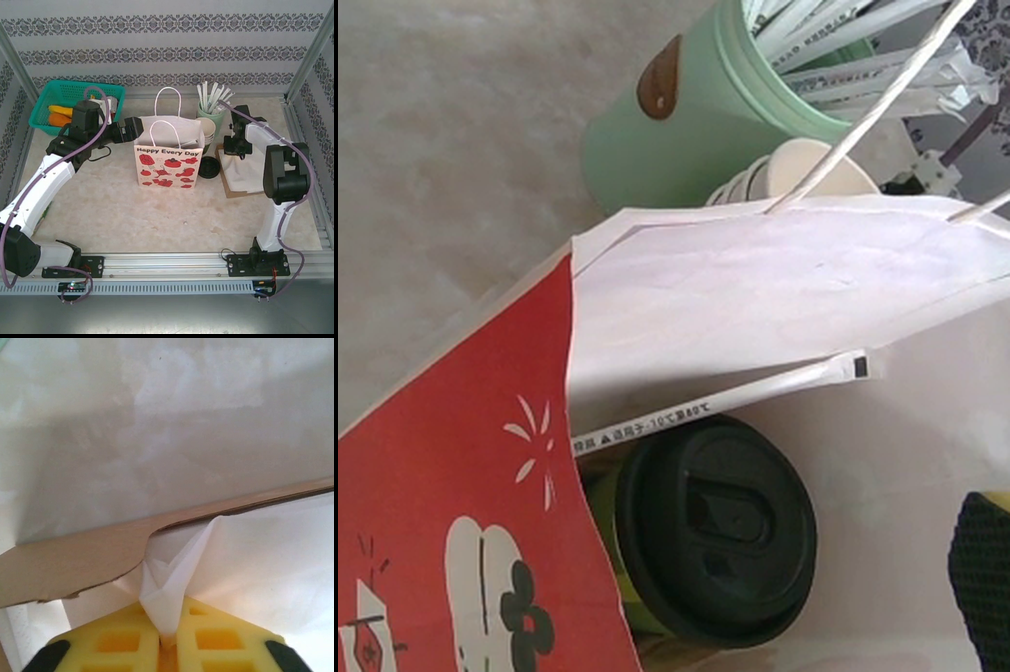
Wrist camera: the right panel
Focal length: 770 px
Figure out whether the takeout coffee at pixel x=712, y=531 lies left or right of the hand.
right
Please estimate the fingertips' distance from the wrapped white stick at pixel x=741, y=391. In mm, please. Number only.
222
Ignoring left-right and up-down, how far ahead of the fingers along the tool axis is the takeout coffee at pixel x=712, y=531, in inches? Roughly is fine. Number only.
5
